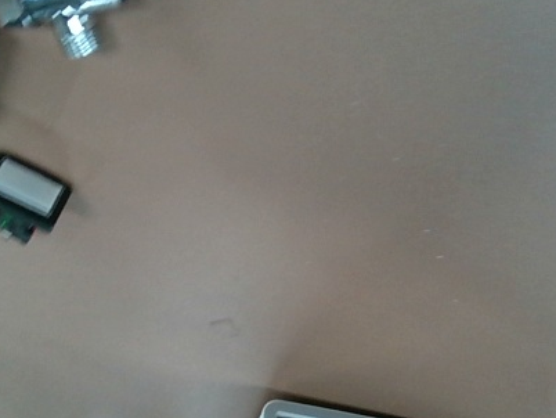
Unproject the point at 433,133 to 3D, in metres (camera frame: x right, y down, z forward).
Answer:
(0.082, -0.039, 0.296)

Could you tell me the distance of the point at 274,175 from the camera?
0.32m

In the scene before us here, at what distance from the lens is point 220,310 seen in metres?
0.41

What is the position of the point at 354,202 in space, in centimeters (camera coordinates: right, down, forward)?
(4.6, -0.3, 33.1)

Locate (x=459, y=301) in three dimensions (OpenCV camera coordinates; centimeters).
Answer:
(12.7, 6.5, 38.3)

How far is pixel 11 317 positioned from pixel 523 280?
0.41 meters

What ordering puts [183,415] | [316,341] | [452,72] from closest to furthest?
[452,72], [316,341], [183,415]

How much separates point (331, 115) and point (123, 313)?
24.4 centimetres

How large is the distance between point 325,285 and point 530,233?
0.438 ft

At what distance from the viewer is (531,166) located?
1.000ft

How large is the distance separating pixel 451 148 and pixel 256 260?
0.479ft

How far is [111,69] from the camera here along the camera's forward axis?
28.2cm

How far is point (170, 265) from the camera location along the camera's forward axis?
38.2 cm

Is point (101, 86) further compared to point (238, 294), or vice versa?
point (238, 294)

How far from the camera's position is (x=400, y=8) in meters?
0.25

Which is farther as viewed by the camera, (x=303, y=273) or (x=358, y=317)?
(x=358, y=317)

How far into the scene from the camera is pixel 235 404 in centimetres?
51.2

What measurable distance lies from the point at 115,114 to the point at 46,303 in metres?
0.21

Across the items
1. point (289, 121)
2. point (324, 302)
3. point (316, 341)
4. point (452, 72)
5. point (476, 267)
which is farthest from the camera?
point (316, 341)

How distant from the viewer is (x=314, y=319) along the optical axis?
41.0 cm

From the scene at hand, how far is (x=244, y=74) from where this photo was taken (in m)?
0.28

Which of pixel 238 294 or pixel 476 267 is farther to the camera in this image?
pixel 238 294

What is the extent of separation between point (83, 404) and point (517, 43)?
0.51 meters
